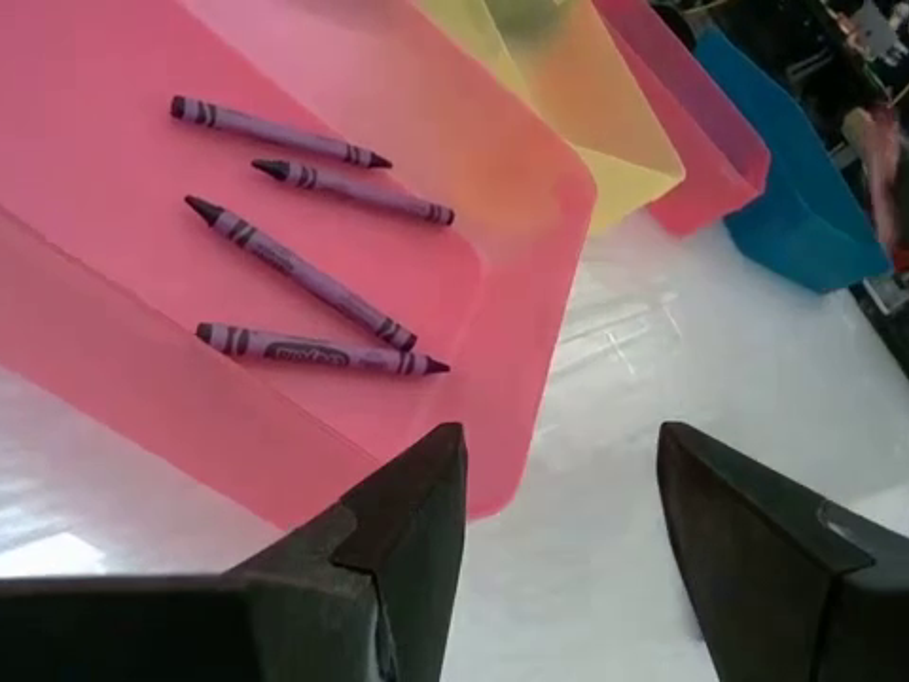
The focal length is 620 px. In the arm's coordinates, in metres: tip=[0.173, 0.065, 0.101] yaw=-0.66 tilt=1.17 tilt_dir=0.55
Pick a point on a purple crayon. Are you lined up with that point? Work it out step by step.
Purple crayon: at (245, 235)
Spot straight below the gripper: (301, 598)
Offset right in the picture ≈ -0.050 m
Offset up in the picture ≈ 0.115 m
Picture right, in the arm's axes = (cos(yaw), sin(yaw)) = (cos(-0.66), sin(-0.66)) = (0.790, -0.613)
Picture up, in the arm's axes = (-sin(yaw), cos(yaw)) = (0.613, 0.790)
Move = offset right × picture right + offset up × picture up = -0.050 × (0.790, -0.613) + 0.115 × (0.613, 0.790) = (0.031, 0.122) m
Goal = tip + move = (0.173, 0.065) + (0.031, 0.122) = (0.204, 0.187) m
Distance to move = √(0.031² + 0.122²) = 0.126 m
Lined up (within 0.02 m)? 0.126 ≥ 0.02, so no
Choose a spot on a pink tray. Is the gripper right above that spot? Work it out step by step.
Pink tray: at (42, 82)
Spot straight below the gripper: (301, 598)
Offset right in the picture ≈ -0.127 m
Offset up in the picture ≈ 0.147 m
Picture right, in the arm's axes = (cos(yaw), sin(yaw)) = (cos(-0.66), sin(-0.66)) = (0.790, -0.613)
Picture up, in the arm's axes = (-sin(yaw), cos(yaw)) = (0.613, 0.790)
Move = offset right × picture right + offset up × picture up = -0.127 × (0.790, -0.613) + 0.147 × (0.613, 0.790) = (-0.010, 0.194) m
Goal = tip + move = (0.173, 0.065) + (-0.010, 0.194) = (0.163, 0.259) m
Distance to move = √((-0.010)² + 0.194²) = 0.194 m
Lined up (within 0.02 m)? 0.194 ≥ 0.02, so no
